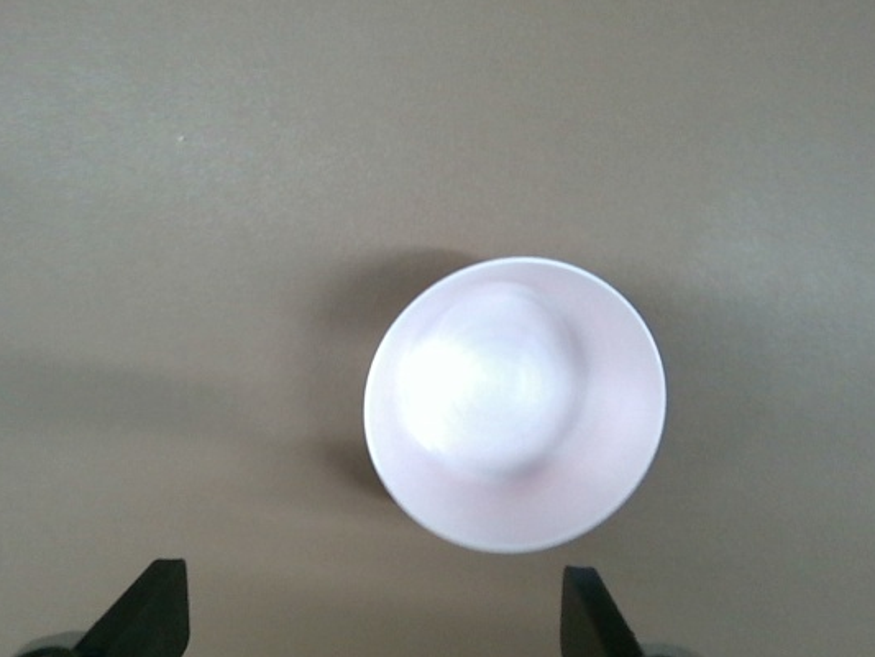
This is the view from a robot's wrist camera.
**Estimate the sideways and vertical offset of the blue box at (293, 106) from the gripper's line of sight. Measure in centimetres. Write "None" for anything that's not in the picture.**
None

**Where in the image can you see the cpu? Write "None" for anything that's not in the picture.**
None

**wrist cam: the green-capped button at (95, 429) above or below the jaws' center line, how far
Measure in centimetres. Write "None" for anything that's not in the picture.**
None

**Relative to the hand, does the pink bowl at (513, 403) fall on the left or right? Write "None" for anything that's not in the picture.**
right

